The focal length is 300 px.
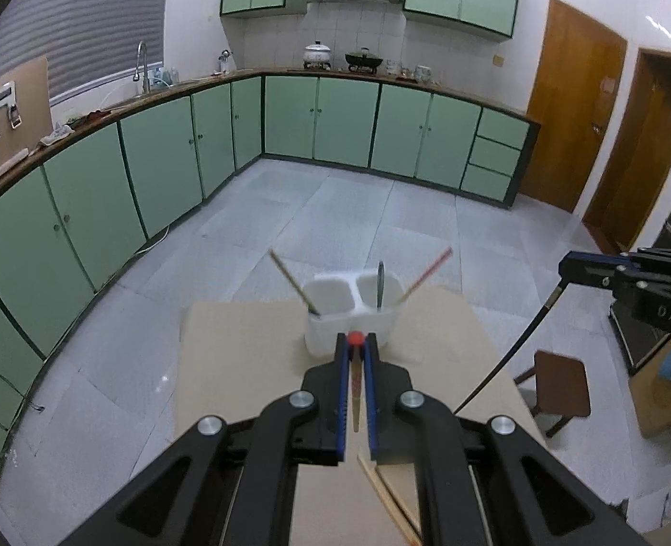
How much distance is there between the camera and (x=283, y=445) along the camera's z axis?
2.41 inches

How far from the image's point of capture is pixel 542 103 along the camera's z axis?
69.59 inches

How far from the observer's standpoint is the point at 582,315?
4.078 feet

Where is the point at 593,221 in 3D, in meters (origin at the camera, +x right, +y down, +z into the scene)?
(2.580, -0.521, 2.089)

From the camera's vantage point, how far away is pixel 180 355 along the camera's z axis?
17.80 inches

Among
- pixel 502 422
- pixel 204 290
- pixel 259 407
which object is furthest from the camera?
pixel 204 290

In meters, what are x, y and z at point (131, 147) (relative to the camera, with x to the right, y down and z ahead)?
(-0.988, -0.591, 1.069)

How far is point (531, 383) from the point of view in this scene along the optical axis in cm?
96.0

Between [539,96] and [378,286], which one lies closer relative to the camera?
[378,286]

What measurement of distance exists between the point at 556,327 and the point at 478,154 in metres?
1.337

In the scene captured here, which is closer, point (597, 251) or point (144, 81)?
point (144, 81)

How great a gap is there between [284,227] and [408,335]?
124.6 cm

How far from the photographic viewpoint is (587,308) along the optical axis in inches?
50.44

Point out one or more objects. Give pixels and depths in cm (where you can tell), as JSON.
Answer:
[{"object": "brown stool", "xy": [559, 383], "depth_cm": 71.4}, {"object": "cardboard-covered table", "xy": [257, 341], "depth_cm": 49.0}, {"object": "white two-compartment utensil holder", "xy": [348, 312], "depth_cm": 40.2}, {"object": "red-tipped wooden chopstick", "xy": [356, 403]}, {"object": "metal spoon", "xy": [380, 284], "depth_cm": 45.0}]

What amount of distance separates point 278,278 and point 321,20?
2.296 meters

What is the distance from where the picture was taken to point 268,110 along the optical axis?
2091 millimetres

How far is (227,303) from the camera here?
0.537m

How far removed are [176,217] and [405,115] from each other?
166.0cm
